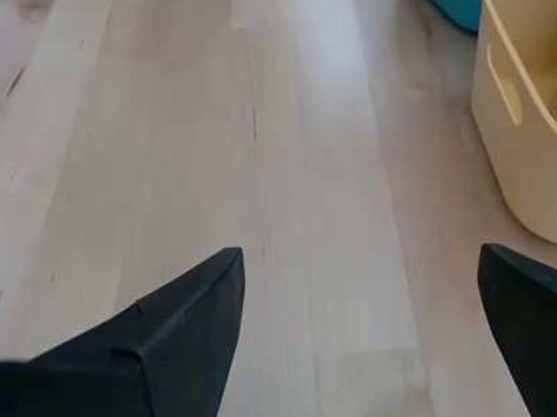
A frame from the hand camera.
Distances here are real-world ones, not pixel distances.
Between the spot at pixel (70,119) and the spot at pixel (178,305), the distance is 25.8 centimetres.
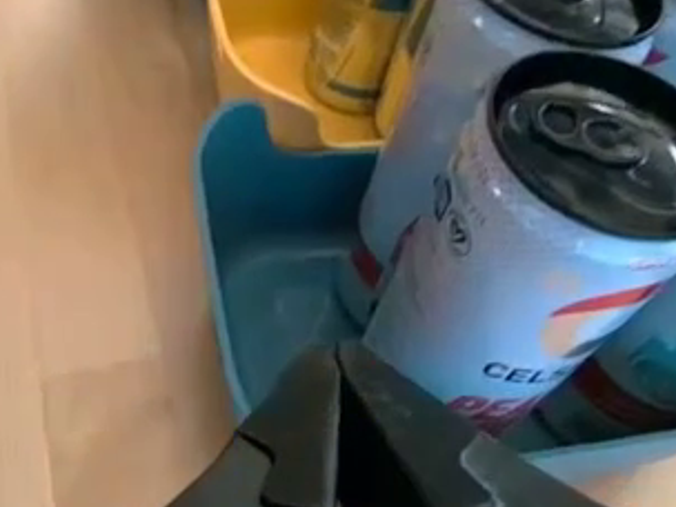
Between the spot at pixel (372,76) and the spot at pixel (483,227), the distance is 19.1 centimetres.
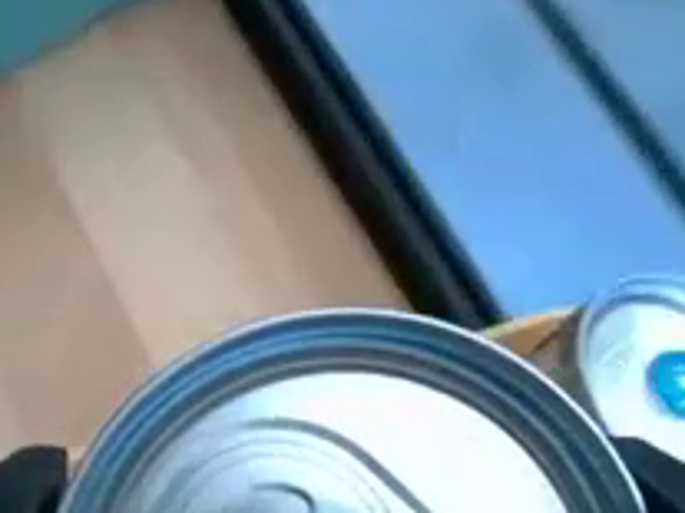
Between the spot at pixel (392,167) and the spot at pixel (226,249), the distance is 7.0 centimetres.
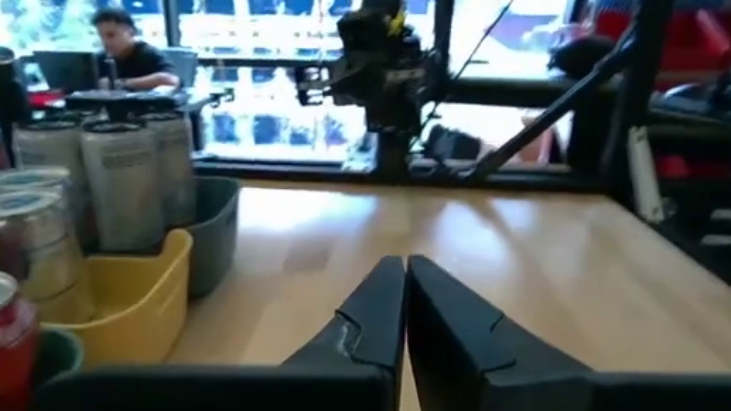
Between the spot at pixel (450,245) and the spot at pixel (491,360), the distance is 48.2 centimetres.
